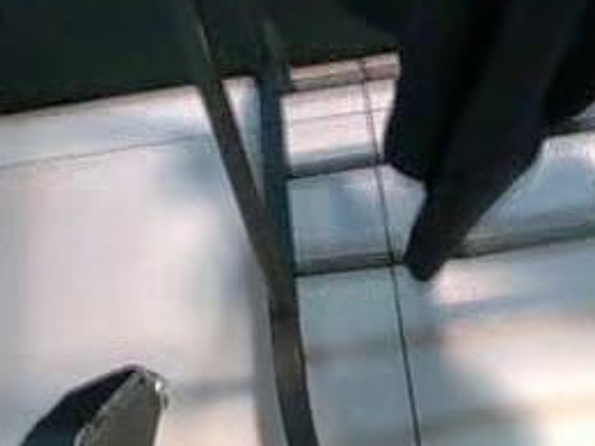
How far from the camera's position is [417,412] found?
0.883 m

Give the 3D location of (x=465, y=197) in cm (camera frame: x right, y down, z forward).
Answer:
(10.9, -1.6, 59.9)

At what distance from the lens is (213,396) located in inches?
36.45

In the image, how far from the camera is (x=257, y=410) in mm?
911

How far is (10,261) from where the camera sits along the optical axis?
3.487ft

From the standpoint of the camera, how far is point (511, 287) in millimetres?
931

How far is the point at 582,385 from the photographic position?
0.858 metres

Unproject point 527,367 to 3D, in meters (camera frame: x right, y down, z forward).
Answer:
(0.220, 0.138, 0.877)

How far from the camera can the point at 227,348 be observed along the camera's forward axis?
3.127ft

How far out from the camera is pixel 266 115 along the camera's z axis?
3.096ft

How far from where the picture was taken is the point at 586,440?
830mm

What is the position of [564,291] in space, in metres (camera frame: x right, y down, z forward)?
(0.268, 0.069, 0.917)
